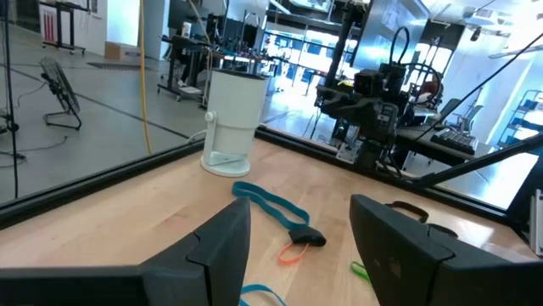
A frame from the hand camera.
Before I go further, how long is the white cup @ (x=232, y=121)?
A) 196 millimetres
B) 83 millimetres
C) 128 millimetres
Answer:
A) 196 millimetres
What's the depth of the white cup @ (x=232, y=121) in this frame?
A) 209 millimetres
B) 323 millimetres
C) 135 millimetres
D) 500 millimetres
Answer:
D) 500 millimetres
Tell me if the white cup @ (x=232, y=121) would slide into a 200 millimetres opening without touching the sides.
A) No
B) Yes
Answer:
B) Yes
